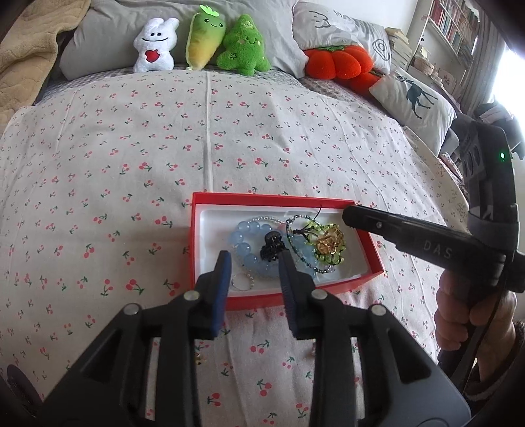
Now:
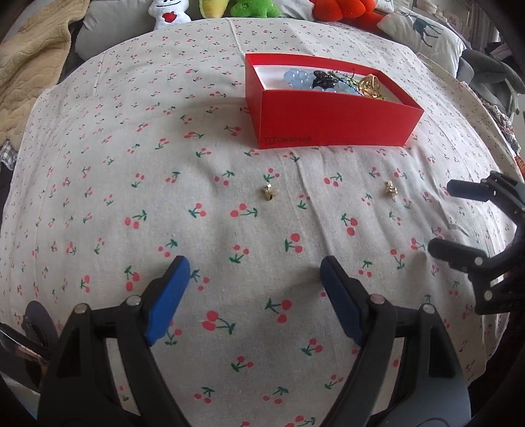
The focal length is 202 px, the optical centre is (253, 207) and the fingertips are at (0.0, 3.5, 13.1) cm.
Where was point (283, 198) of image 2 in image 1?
[209, 365]
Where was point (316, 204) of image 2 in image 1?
[237, 373]
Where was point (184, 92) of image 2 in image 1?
[132, 204]
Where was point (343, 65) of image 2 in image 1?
[309, 201]
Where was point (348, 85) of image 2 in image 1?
[305, 243]
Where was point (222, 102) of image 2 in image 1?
[166, 237]
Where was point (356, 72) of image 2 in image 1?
[324, 206]
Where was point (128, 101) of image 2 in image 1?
[80, 191]
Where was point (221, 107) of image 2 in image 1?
[164, 246]
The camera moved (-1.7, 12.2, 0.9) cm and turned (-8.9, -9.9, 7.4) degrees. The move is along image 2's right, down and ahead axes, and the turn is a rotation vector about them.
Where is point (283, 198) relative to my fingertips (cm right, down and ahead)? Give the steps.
Same point in image 1: (209, 365)
Lens distortion: too large to triangulate
Estimated depth ≈ 14.2 cm
Right of the camera = (x - centre x) × depth / focal length = (283 - 253) × 14.2 / 202 = 2.1 cm
Down from the camera = (y - centre y) × depth / focal length = (198 - 207) × 14.2 / 202 = -0.6 cm
Offset = (right, down, depth) - fingertips = (2.1, -0.6, 14.2) - (0.0, 3.5, 13.1) = (2.1, -4.1, 1.1) cm
If I closed now, would that point be between the fingertips? no
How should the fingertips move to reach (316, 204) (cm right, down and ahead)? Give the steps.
Same point in image 1: (237, 373)
Lens distortion: too large to triangulate
Estimated depth ≈ 14.0 cm
Right of the camera = (x - centre x) × depth / focal length = (316 - 253) × 14.0 / 202 = 4.4 cm
Down from the camera = (y - centre y) × depth / focal length = (204 - 207) × 14.0 / 202 = -0.2 cm
Offset = (right, down, depth) - fingertips = (4.4, -0.2, 14.0) - (0.0, 3.5, 13.1) = (4.4, -3.7, 0.9) cm
If I closed now, would that point be between the fingertips? no
